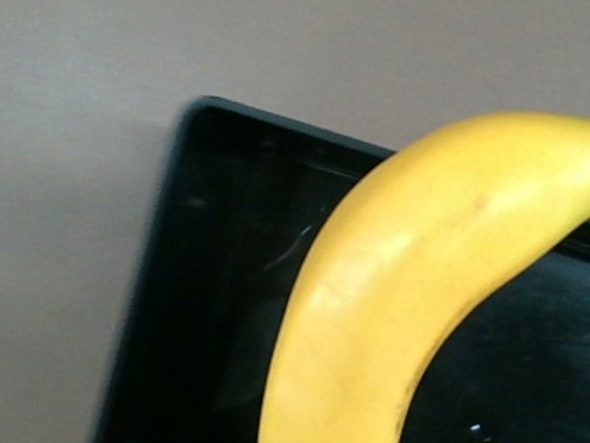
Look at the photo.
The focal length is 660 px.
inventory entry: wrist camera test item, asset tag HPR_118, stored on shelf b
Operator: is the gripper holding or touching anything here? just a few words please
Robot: no gripper in view
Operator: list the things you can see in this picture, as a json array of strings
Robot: ["banana", "black glossy flat object with rounded corner", "plain grey surface"]
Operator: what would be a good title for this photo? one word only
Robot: banana
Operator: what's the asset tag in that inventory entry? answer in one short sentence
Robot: the asset tag is HPR_118.
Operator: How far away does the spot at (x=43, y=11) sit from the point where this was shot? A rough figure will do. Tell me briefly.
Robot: 377 mm or so.
